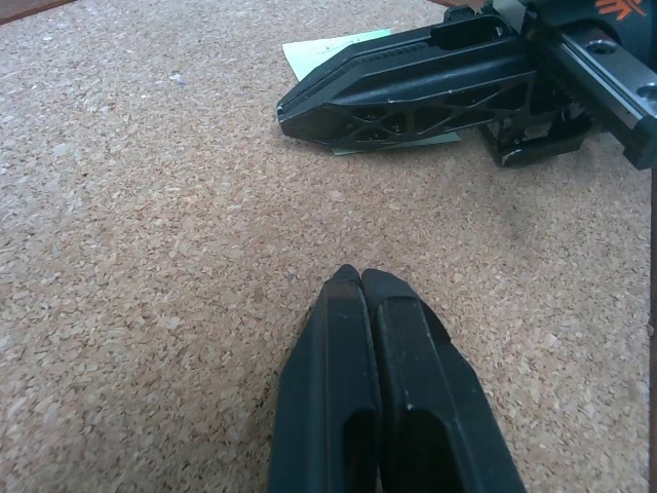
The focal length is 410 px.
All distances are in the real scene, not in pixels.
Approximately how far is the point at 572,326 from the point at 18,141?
0.174 m

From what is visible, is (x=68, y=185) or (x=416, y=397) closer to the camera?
(x=416, y=397)

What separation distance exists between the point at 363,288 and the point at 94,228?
7.5 cm

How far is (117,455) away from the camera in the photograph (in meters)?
0.078

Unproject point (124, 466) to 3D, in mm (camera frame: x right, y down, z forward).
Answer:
(-39, 42, 77)

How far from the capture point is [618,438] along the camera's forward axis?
9.2cm

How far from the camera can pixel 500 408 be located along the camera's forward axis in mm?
93

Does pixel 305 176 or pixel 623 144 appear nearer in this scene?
pixel 623 144

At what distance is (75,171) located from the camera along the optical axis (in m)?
0.121

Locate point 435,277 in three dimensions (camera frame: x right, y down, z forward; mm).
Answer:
(30, 8, 114)

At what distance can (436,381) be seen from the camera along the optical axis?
0.061 m

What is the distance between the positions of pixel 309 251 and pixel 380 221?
0.025 m

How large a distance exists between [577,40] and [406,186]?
0.197 ft

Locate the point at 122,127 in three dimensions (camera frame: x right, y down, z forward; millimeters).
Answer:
(-70, -41, 136)

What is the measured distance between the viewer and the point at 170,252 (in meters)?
0.108

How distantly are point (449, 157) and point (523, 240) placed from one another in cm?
4.1

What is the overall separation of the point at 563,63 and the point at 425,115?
0.038 m

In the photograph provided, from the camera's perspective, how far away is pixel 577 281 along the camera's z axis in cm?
11.9

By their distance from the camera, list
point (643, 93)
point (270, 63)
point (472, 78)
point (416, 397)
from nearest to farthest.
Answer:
point (416, 397), point (643, 93), point (472, 78), point (270, 63)

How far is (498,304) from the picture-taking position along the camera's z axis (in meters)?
0.111

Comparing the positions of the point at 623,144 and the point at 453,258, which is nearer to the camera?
the point at 623,144

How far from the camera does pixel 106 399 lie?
8.4cm

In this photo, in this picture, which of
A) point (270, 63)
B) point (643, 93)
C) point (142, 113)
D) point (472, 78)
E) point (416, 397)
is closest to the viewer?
point (416, 397)
